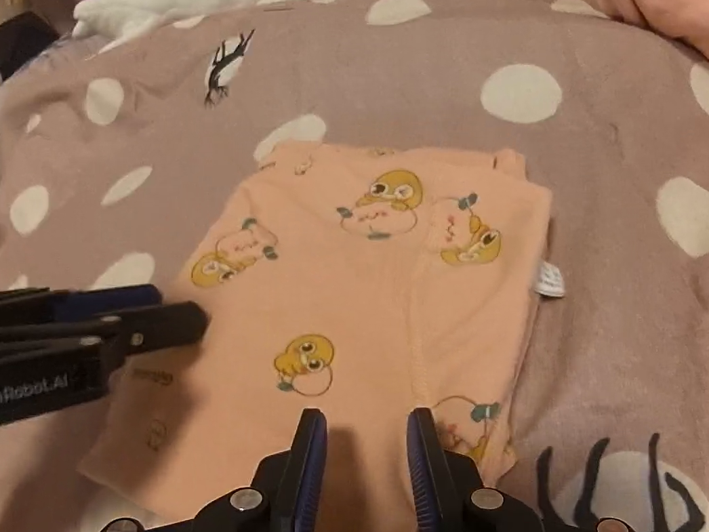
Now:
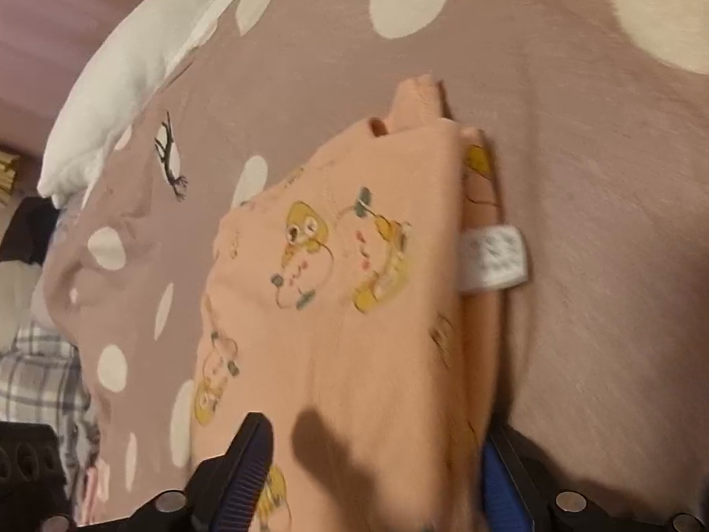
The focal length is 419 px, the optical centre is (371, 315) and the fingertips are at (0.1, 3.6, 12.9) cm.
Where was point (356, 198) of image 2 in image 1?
[464, 195]
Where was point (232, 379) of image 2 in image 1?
[266, 260]
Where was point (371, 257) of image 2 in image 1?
[456, 236]
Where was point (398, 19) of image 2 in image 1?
[501, 104]
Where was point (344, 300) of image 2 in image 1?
[421, 251]
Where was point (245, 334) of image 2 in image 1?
[290, 233]
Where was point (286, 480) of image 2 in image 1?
[335, 348]
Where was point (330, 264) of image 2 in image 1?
[412, 224]
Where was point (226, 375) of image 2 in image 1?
[256, 255]
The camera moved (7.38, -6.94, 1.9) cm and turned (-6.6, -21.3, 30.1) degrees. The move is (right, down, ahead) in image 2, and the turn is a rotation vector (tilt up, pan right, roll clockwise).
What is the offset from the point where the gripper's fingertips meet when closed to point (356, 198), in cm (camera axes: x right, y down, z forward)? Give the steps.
Match in image 1: (464, 195)
Lens distortion: small
Without the rotation = (464, 195) rotated by (6.6, 21.3, -30.1) degrees = (545, 40)
Parallax in x = 545 − 356 = 189 px
Pixels from centre = 545 − 371 = 174 px
Depth = (focal length × move right − pixels from centre × move ahead) / parallax = (419 × 7.38 − 174 × 1.9) / 189 = (3092.22 − 330.6) / 189 = 2761.62 / 189 = 14.6 cm
Right of the camera = (x − centre x) × depth / focal length = (356 − 371) × 14.6 / 419 = -0.5 cm
Down from the camera = (y − centre y) × depth / focal length = (198 − 315) × 14.6 / 419 = -4.1 cm
From the fingertips = (right, down, depth) − fingertips = (-0.5, -4.1, 14.6) − (0.1, 3.6, 12.9) = (-0.6, -7.7, 1.7) cm
Between the fingers? no
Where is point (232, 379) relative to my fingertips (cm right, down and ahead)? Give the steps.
Match in image 1: (266, 260)
Lens distortion: small
Without the rotation = (266, 260) rotated by (6.6, 21.3, -30.1) degrees = (391, 234)
Parallax in x = 391 − 232 = 159 px
Pixels from centre = 391 − 371 = 20 px
Depth = (focal length × move right − pixels from centre × move ahead) / parallax = (419 × 7.38 − 20 × 1.9) / 159 = (3092.22 − 38) / 159 = 3054.22 / 159 = 19.2 cm
Right of the camera ≈ -6.7 cm
Down from the camera ≈ 3.1 cm
From the fingertips = (right, down, depth) − fingertips = (-6.7, 3.1, 19.2) − (0.1, 3.6, 12.9) = (-6.8, -0.5, 6.3) cm
Between the fingers? no
